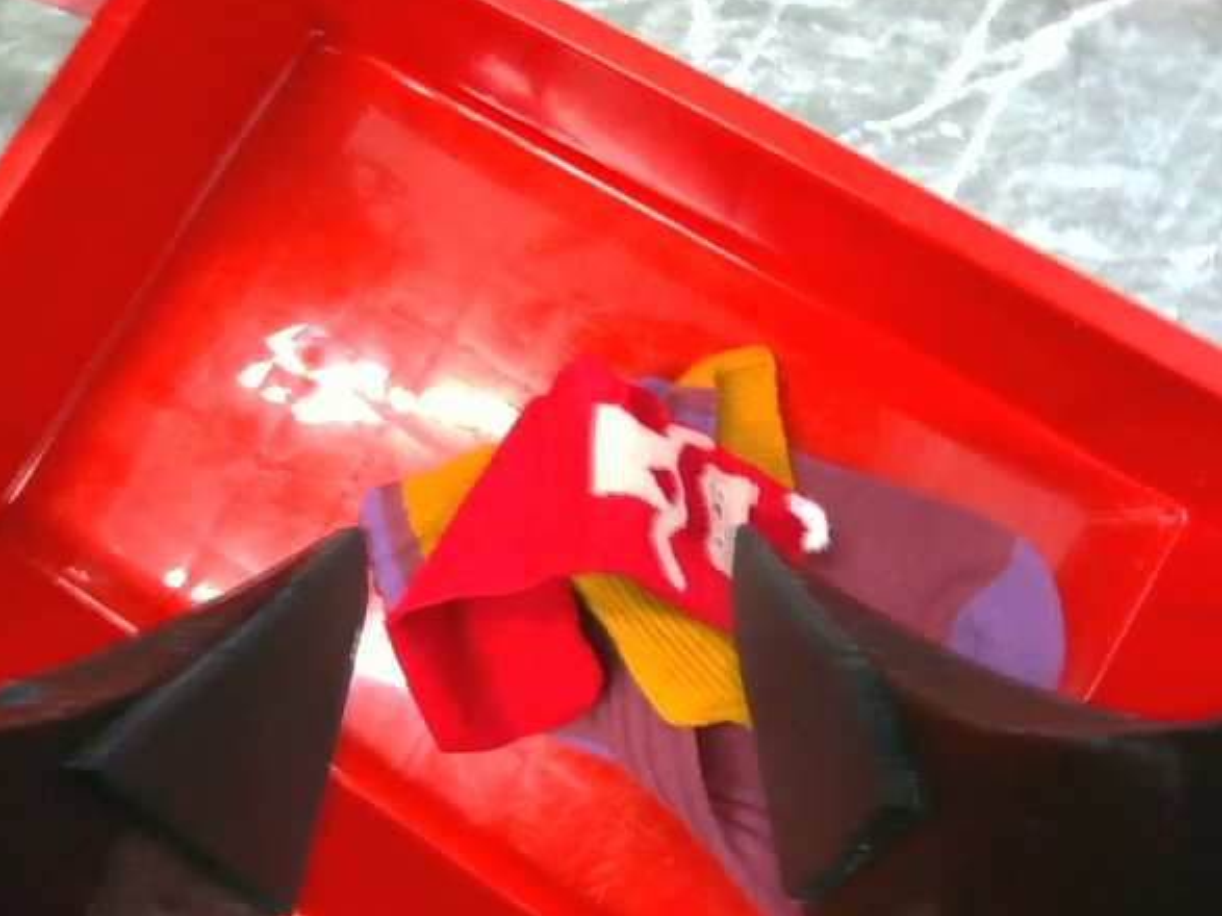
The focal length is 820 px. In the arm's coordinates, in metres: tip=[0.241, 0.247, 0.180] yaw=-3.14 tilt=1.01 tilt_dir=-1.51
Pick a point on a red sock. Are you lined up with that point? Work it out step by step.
Red sock: pixel (579, 519)
Going straight down, the gripper lands at: (581, 553)
Error right in the picture ≈ -0.001 m
Error up in the picture ≈ 0.009 m
Picture right, in the arm's axes = (cos(yaw), sin(yaw)) = (cos(-3.14), sin(-3.14)) = (-1.000, -0.002)
Picture up, in the arm's axes = (-sin(yaw), cos(yaw)) = (0.002, -1.000)
Move = error right * picture right + error up * picture up = -0.001 * (-1.000, -0.002) + 0.009 * (0.002, -1.000) = (0.001, -0.009) m
Goal = tip + move = (0.241, 0.247) + (0.001, -0.009) = (0.242, 0.238) m
Length of the move = sqrt(0.001^2 + (-0.009)^2) = 0.009 m
Lined up (within 0.02 m)? 0.009 < 0.02, so yes
